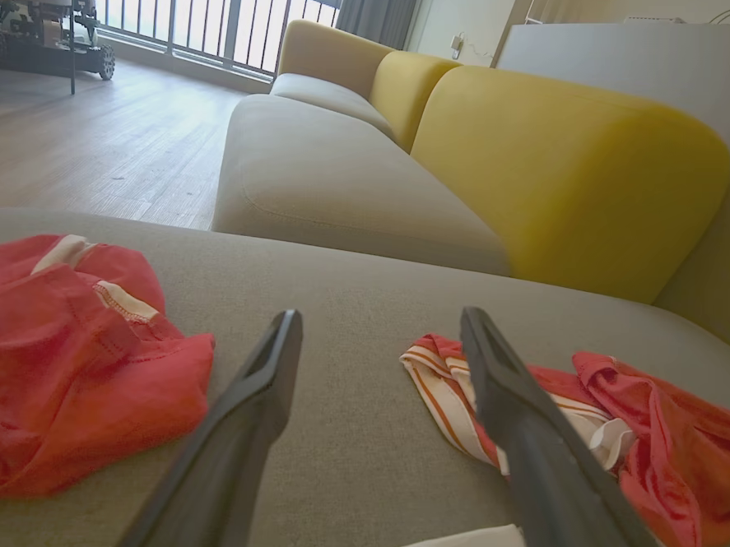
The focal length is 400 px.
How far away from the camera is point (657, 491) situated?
218 millimetres

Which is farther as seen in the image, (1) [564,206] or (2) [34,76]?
(2) [34,76]

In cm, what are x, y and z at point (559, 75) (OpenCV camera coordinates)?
(67.2, -68.7, 136.8)

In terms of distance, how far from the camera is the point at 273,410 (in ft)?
0.265

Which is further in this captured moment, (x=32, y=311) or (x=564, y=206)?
(x=564, y=206)

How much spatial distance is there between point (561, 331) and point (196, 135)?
82.33 inches

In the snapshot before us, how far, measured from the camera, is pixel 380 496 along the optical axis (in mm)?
224

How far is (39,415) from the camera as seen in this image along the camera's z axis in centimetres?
18.5

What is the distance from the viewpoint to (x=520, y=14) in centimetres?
176.0

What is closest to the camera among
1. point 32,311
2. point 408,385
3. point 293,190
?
point 32,311

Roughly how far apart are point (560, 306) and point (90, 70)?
3.031 metres

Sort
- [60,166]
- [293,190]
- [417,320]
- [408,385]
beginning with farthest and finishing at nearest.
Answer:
[60,166], [293,190], [417,320], [408,385]

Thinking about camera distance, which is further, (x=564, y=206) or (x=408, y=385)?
(x=564, y=206)

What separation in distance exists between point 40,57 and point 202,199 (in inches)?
68.51

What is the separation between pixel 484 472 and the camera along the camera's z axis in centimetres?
25.4

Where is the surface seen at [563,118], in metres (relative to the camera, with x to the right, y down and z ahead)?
(0.417, -0.328, 0.832)

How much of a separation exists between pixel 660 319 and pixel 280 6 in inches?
151.51

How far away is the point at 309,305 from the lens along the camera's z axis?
36.2cm

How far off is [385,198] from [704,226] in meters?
0.641

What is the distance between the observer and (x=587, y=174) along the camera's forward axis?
0.738m

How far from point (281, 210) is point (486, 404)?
2.033 ft

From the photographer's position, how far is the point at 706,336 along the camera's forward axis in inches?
24.85

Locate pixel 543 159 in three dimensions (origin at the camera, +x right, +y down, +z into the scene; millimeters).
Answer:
(382, -245, 849)
